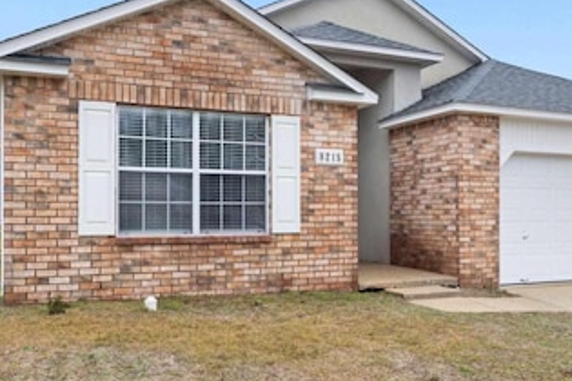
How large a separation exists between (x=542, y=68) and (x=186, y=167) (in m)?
9.82

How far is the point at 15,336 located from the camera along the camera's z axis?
6.28m

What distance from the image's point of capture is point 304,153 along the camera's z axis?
9.18 metres

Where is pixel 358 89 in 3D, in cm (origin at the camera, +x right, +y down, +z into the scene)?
(116, -157, 936)

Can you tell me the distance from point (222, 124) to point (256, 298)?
2575 mm

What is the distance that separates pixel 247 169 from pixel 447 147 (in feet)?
11.7

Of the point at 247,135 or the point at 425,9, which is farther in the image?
the point at 425,9

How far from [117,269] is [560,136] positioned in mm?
7795

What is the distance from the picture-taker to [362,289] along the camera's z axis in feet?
30.7

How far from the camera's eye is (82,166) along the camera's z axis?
27.1 ft

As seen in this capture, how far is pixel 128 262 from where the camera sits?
8374 mm

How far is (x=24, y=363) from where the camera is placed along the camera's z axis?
532cm

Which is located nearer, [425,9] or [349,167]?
[349,167]

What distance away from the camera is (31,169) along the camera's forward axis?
809cm

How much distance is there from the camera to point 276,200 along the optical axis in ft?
29.6

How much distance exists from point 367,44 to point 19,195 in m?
6.99

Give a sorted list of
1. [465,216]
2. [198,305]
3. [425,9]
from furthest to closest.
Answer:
[425,9]
[465,216]
[198,305]

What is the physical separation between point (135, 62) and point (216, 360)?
4741mm

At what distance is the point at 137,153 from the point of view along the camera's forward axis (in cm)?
858

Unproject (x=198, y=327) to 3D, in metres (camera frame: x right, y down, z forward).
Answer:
(-0.94, 1.51, 6.70)

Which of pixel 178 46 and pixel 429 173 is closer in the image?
pixel 178 46

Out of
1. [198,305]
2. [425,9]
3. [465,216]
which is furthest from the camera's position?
[425,9]

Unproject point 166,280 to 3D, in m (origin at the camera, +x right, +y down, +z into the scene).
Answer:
(-1.63, 1.25, 8.53)
